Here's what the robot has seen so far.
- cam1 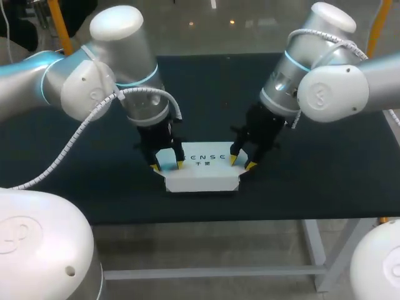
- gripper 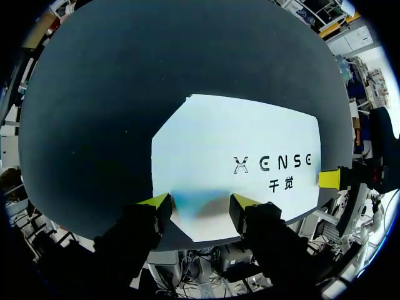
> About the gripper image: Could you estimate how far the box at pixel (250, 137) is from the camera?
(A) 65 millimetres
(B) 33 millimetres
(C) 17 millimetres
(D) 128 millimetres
(D)
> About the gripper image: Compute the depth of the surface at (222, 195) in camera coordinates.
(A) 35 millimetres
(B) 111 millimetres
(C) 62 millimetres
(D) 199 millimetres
(B)
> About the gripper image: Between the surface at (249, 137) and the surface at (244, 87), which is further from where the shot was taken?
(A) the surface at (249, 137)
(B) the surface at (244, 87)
(B)
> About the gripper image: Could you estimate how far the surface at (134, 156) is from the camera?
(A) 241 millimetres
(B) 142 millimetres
(B)
